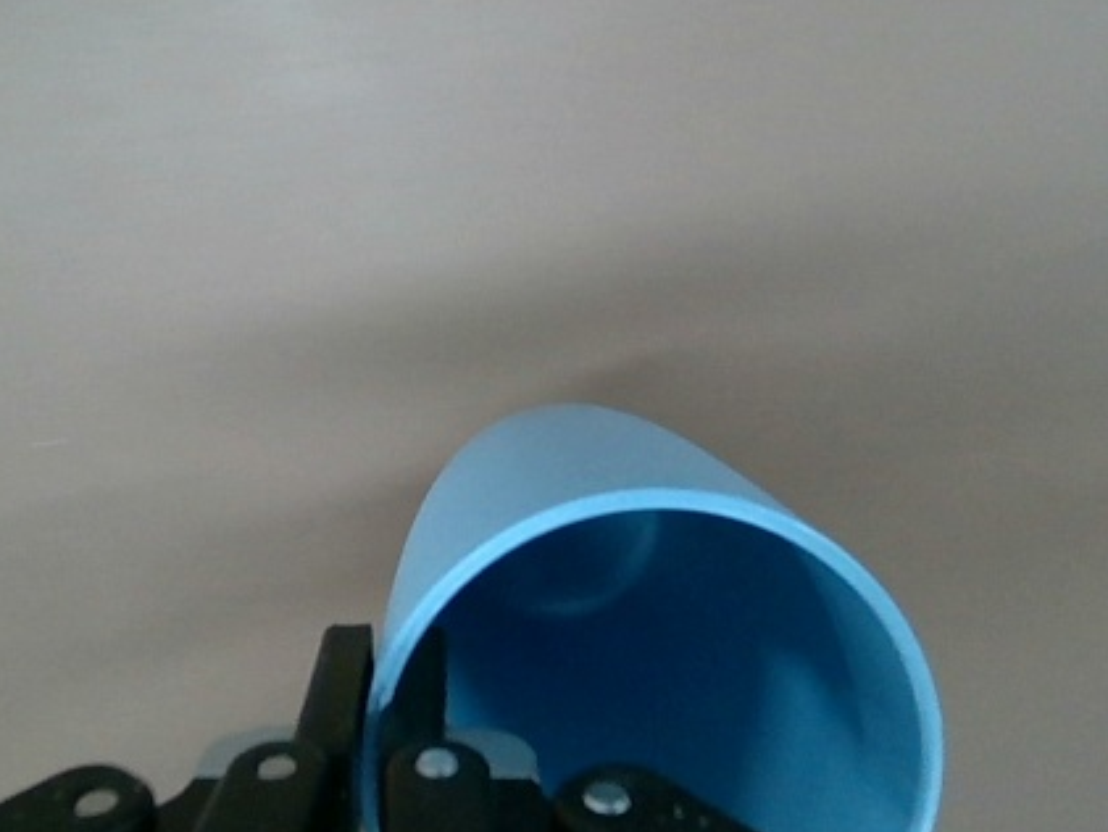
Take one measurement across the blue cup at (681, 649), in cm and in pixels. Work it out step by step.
Real size ≈ 7.5 cm
Edge pixels: (389, 617), (930, 678)
Size in the image = √((930 − 389)² + (678 − 617)²) = 544 px
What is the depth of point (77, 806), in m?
0.108
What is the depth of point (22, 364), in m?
0.356
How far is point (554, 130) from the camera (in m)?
0.347
